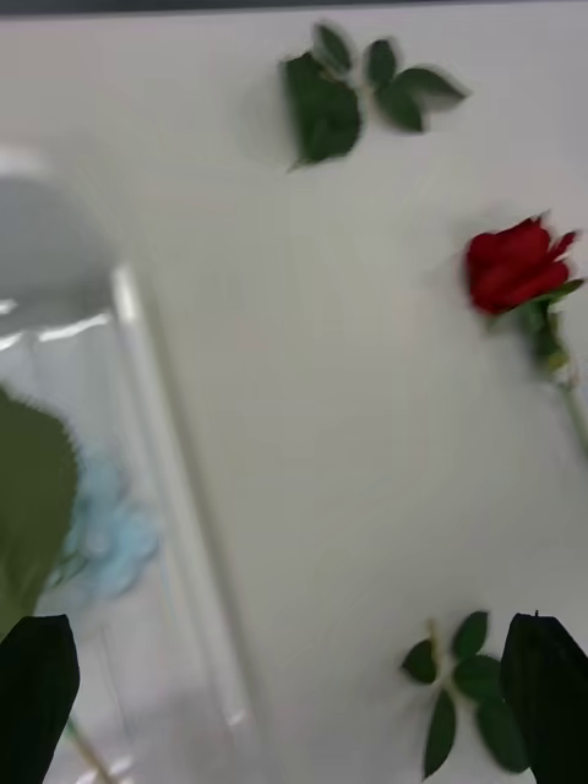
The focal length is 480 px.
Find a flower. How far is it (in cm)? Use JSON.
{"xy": [499, 273], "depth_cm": 36.9}
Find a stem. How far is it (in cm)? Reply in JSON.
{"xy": [79, 739], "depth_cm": 27.6}
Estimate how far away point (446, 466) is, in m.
0.381
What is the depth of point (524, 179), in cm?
45.3
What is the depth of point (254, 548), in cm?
33.0
